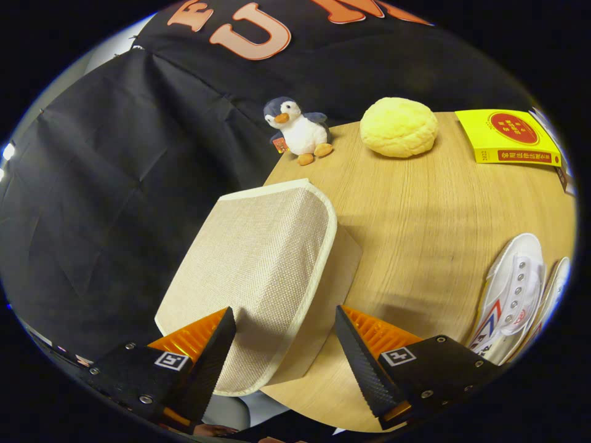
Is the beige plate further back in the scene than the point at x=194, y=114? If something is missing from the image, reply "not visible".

not visible

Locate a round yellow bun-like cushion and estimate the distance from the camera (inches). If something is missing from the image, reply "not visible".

x=399, y=127, 12.2 inches

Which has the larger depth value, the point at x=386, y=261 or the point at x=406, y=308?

point at x=386, y=261

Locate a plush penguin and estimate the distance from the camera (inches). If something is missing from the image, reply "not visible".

x=299, y=130, 19.9 inches

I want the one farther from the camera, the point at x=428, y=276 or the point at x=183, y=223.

point at x=183, y=223

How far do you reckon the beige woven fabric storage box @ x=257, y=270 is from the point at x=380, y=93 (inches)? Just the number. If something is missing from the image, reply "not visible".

27.1

